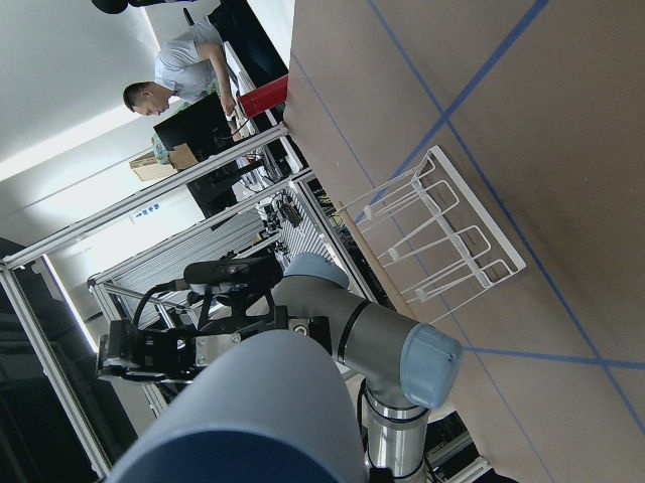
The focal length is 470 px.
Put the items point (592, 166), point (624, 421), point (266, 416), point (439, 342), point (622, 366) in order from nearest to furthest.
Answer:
point (266, 416) → point (592, 166) → point (439, 342) → point (622, 366) → point (624, 421)

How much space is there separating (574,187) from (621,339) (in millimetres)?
211

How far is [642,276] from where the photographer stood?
46.8 cm

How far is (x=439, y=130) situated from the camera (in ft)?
2.229

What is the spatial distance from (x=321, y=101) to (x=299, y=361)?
3.219ft

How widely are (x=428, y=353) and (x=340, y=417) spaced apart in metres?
0.369

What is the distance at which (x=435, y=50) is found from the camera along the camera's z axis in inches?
23.11

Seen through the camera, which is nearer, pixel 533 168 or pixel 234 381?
pixel 234 381

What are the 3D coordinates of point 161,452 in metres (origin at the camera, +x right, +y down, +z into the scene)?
(-0.052, 0.069, 0.151)

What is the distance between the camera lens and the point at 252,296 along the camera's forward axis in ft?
1.675

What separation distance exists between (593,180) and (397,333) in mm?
249

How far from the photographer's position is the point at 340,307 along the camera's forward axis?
0.526 m

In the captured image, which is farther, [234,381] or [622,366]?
[622,366]

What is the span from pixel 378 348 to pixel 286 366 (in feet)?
1.190

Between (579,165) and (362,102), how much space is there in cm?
48.9

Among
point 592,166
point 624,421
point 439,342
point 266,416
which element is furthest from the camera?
point 624,421

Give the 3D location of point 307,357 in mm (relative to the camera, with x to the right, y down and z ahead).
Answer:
(-5, 43, 170)

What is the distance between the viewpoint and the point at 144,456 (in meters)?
0.140

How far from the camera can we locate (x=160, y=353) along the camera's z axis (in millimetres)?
449

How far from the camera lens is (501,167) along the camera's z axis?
0.590 m

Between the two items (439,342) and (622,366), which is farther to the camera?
(622,366)

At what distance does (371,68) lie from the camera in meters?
0.776

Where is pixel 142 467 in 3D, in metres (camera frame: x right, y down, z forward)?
(-0.055, 0.069, 0.141)
